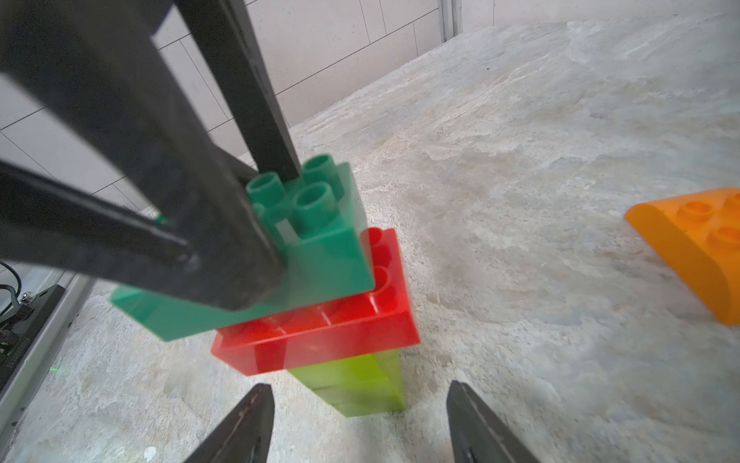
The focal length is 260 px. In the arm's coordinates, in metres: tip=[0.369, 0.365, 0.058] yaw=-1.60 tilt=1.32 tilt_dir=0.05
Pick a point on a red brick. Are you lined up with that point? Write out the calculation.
Red brick: at (340, 337)
Where the gripper would land if lowered straight down: (360, 393)
Error right in the image ≈ 0.005 m (measured in the arm's xy plane; from this camera angle, the point appears left of the landing spot)
Error up in the image ≈ 0.002 m
Image right, in the arm's axes = (cos(yaw), sin(yaw)) = (cos(-1.60), sin(-1.60)) = (-0.029, -1.000)
Image up, in the arm's axes = (-sin(yaw), cos(yaw)) = (1.000, -0.029)
Move = error right × image right + error up × image up = 0.005 × (-0.029, -1.000) + 0.002 × (1.000, -0.029) = (0.002, -0.005) m
Goal = tip + move = (0.369, 0.365) + (0.002, -0.005) = (0.371, 0.360) m
Distance to move = √(0.002² + (-0.005)²) = 0.005 m
Lined up (within 0.02 m)? 0.005 < 0.02, so yes
